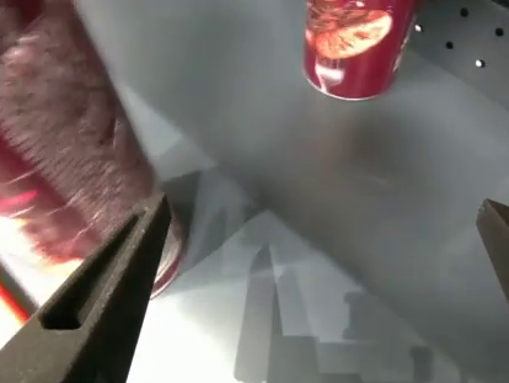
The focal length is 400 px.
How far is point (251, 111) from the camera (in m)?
0.270
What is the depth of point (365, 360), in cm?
19.9
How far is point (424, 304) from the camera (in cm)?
21.2
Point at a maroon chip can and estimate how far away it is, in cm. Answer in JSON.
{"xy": [358, 30], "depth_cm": 21.6}
